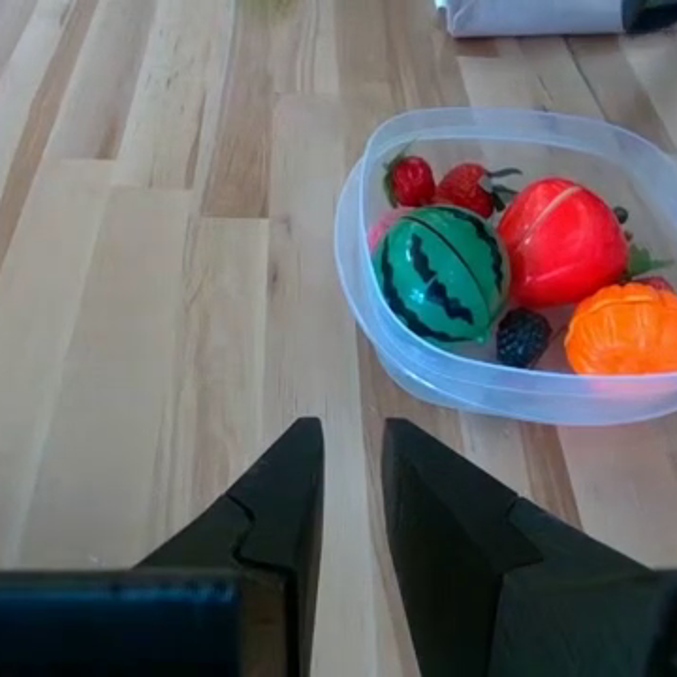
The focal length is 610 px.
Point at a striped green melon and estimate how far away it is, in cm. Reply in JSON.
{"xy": [439, 260], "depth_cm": 23.5}
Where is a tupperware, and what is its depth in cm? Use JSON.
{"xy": [580, 149], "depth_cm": 37.9}
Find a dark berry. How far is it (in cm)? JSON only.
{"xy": [521, 339], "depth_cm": 26.4}
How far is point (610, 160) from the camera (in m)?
0.38
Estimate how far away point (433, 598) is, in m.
0.08
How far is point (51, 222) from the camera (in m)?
0.32
